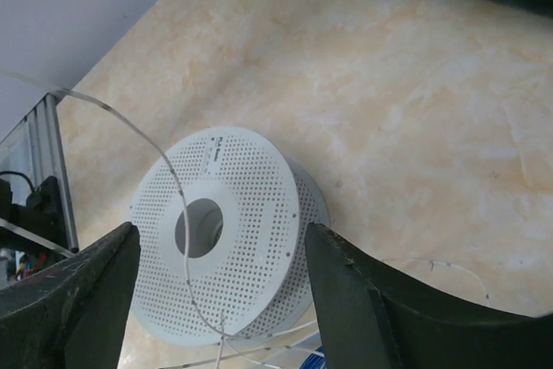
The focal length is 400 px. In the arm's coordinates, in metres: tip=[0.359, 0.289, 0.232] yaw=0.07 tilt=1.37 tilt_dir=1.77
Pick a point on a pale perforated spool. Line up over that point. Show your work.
Pale perforated spool: pixel (233, 169)
Going straight down, the gripper lands at: (377, 307)
Error right in the picture ~ -0.092 m
Error up in the picture ~ 0.119 m
Picture right, in the arm's axes = (cos(yaw), sin(yaw)) = (cos(0.07), sin(0.07)) = (0.998, 0.070)
Picture up, in the arm's axes = (-sin(yaw), cos(yaw)) = (-0.070, 0.998)
Move = error right * picture right + error up * picture up = -0.092 * (0.998, 0.070) + 0.119 * (-0.070, 0.998) = (-0.100, 0.112) m
Target = tip + move = (0.359, 0.289) + (-0.100, 0.112) = (0.259, 0.401) m
Length of the move = sqrt((-0.100)**2 + 0.112**2) = 0.150 m
Lined up already (within 0.02 m)? 0.150 >= 0.02, so no
